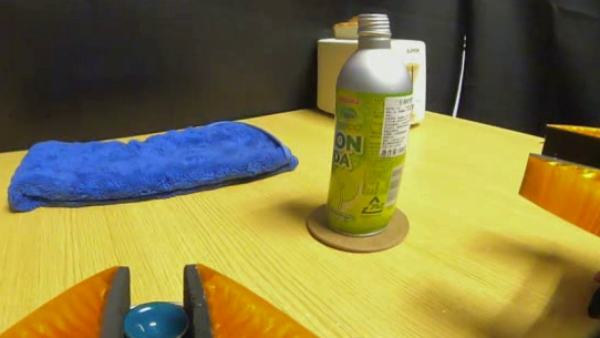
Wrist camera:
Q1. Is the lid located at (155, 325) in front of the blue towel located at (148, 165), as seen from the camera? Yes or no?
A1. Yes

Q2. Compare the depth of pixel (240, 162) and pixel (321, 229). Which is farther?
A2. Pixel (240, 162)

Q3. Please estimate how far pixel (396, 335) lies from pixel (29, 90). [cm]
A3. 53.4 cm

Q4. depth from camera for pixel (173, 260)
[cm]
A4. 26.4 cm

